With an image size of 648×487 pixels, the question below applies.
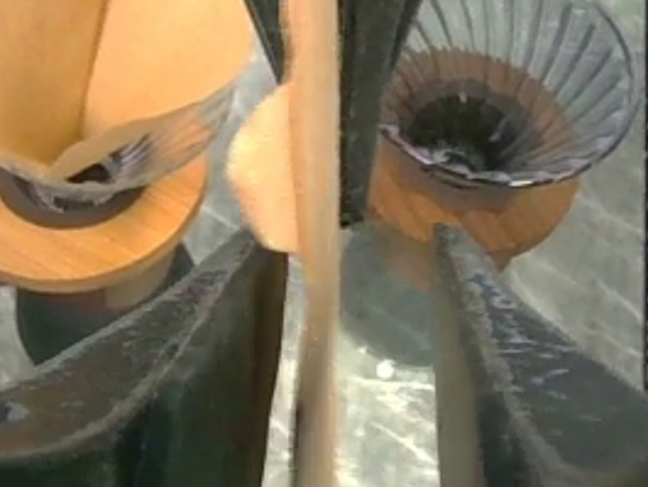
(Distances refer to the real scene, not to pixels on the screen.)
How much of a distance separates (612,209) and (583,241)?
0.03 m

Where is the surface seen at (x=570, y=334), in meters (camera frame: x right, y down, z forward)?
(0.131, 0.047, 0.508)

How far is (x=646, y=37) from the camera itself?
2.002 feet

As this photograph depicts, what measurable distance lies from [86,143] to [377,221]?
0.13 m

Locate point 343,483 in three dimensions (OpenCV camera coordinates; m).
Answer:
(0.010, 0.111, 0.466)

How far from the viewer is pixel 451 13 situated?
1.226 ft

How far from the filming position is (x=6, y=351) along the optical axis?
486mm

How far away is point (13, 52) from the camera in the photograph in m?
0.32

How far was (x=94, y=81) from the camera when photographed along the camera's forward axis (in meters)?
0.35

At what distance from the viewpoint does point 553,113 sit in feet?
1.22

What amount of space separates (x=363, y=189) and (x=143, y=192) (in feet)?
0.62

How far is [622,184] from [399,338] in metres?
0.17

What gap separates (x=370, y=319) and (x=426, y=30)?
0.585 feet

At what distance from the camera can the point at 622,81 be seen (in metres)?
0.35

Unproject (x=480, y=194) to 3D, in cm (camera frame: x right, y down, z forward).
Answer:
(6.0, -1.9, 36.5)

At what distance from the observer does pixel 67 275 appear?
34.9 cm

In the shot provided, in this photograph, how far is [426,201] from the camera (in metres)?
0.37
